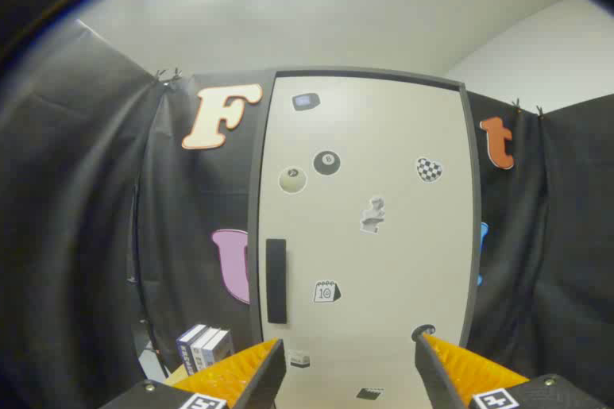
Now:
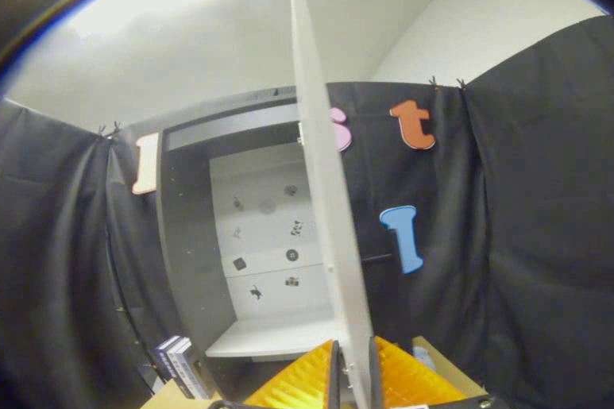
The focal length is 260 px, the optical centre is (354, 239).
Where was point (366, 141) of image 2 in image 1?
hidden
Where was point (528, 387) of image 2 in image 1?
out of view
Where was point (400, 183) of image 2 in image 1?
hidden
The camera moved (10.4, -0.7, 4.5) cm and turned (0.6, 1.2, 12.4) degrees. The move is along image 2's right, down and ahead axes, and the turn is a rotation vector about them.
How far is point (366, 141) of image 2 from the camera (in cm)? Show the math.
Same point in image 1: hidden, so can't triangulate
Depth: about 90.0 cm
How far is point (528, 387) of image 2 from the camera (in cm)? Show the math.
Same point in image 1: out of view, so can't triangulate
Depth: about 71.7 cm
